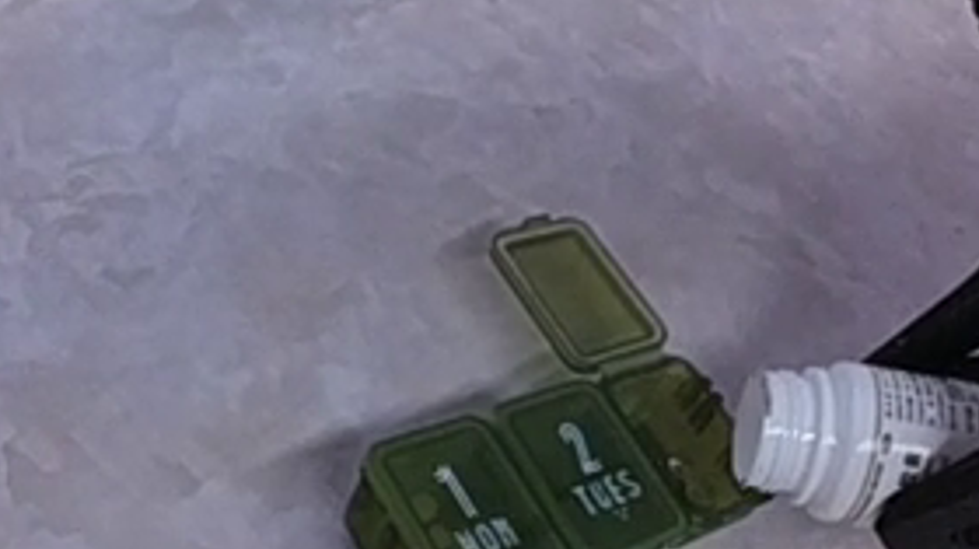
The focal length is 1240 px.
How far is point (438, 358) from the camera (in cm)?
28.1
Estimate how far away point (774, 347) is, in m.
0.319
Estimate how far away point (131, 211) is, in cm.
28.1
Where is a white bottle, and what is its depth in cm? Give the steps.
Position in the image: (844, 435)
Edge pixels: (857, 523), (884, 368)
Size in pixels = √((884 - 857)² + (523 - 368)²) = 157 px
Real size ≈ 3.2 cm
Depth = focal length × real size / size in pixels = 1240 × 3.2 / 157 = 25.3 cm
